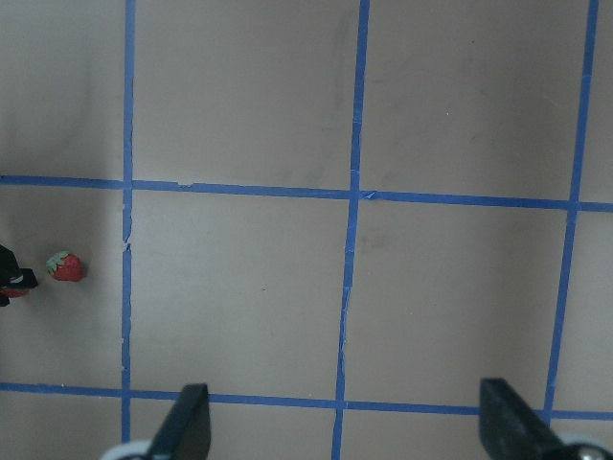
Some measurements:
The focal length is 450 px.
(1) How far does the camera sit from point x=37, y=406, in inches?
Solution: 20.0
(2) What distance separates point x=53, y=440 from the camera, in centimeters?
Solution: 51.4
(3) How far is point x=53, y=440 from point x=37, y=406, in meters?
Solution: 0.044
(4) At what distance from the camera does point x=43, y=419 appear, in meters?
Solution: 0.511
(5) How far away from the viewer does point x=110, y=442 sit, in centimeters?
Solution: 51.3
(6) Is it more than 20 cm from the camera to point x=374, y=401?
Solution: yep
